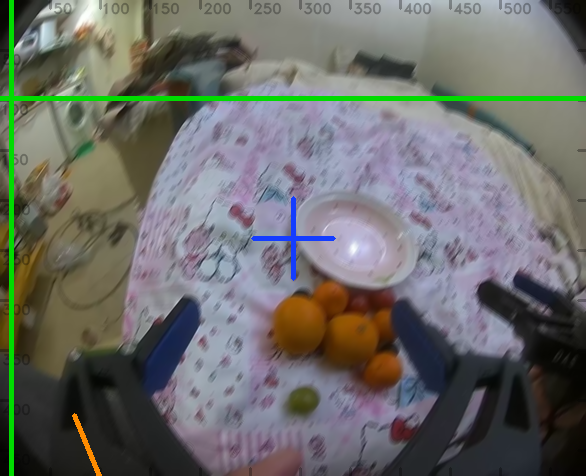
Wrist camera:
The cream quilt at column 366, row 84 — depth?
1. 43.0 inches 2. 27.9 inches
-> 1.
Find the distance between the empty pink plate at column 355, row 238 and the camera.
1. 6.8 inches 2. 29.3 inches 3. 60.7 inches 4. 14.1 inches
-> 4.
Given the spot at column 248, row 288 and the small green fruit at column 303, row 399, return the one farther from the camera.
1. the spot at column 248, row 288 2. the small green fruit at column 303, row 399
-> 1.
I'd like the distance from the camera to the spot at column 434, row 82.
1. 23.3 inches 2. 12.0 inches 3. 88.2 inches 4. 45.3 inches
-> 4.
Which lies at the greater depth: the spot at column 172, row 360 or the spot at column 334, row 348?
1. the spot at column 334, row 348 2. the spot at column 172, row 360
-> 1.
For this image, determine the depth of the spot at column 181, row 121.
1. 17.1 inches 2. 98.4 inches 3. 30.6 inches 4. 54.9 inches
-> 1.
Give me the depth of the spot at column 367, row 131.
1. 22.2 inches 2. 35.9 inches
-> 1.
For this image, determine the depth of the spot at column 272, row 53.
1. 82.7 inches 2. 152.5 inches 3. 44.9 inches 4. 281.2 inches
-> 3.
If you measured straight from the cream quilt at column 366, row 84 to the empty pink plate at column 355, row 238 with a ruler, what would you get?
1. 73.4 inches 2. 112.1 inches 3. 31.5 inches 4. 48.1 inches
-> 4.
